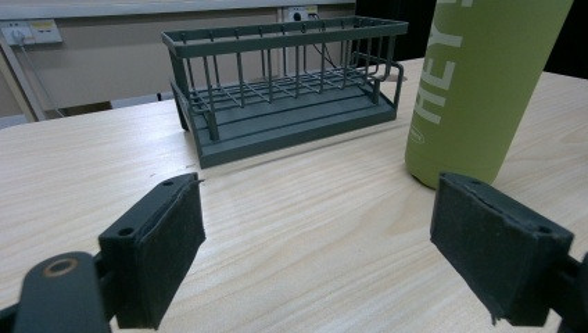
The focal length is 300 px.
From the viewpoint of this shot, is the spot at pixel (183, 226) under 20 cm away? Yes
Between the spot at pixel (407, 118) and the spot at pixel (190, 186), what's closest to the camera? From the camera's viewpoint, the closer of the spot at pixel (407, 118) and the spot at pixel (190, 186) is the spot at pixel (190, 186).
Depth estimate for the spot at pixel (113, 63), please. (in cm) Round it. The distance from the camera to the spot at pixel (113, 63) is 134 cm.
